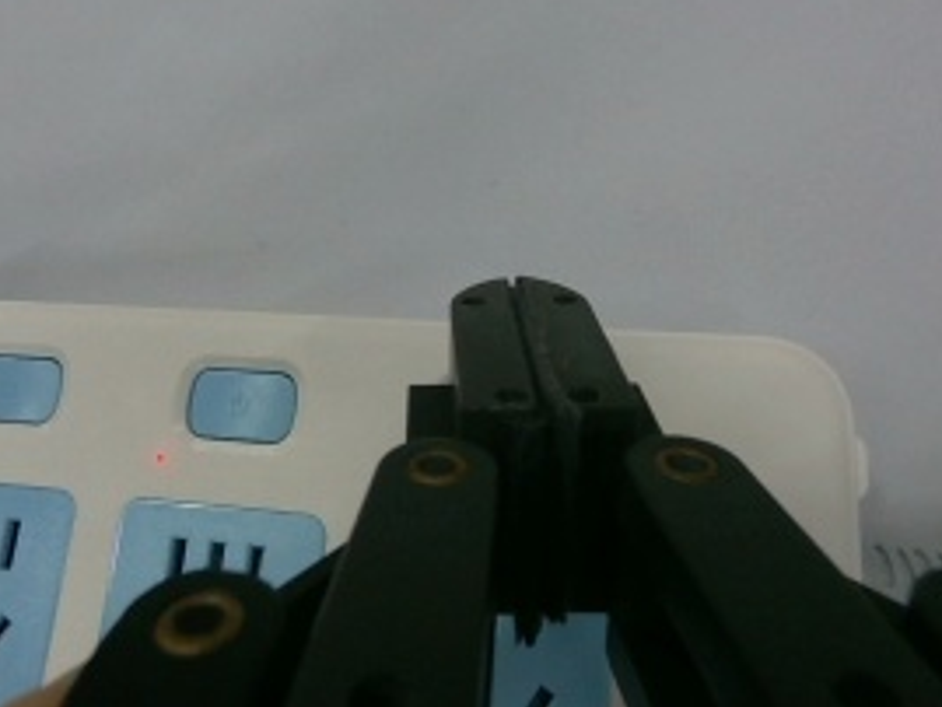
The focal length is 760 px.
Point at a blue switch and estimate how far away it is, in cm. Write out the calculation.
Pixel: (243, 404)
Edge pixels: (239, 442), (243, 369)
Size in the image = sqrt((243 - 239)**2 + (442 - 369)**2) = 73 px
True size ~ 1.2 cm
Distance from the camera = focal length * true size / size in the image = 760 * 1.2 / 73 = 12.5 cm
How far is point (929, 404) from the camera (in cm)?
13.5
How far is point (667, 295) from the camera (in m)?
0.148
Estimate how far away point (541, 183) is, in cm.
15.8
